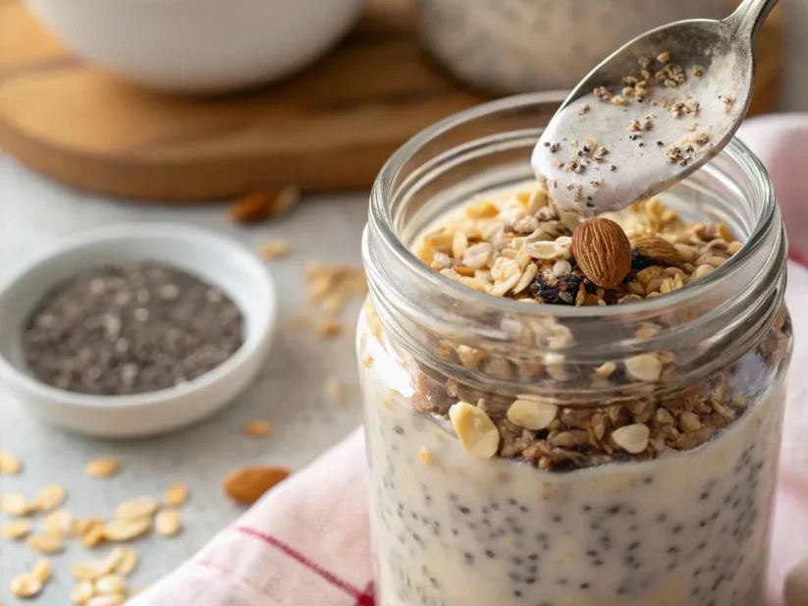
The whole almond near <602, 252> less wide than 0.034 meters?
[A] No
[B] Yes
B
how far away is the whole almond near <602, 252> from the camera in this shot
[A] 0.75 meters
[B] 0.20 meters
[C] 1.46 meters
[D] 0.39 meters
D
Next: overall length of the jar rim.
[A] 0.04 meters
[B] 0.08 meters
B
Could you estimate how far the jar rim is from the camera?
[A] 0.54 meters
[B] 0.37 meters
B
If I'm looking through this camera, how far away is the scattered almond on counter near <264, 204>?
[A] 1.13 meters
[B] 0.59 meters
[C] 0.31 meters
B
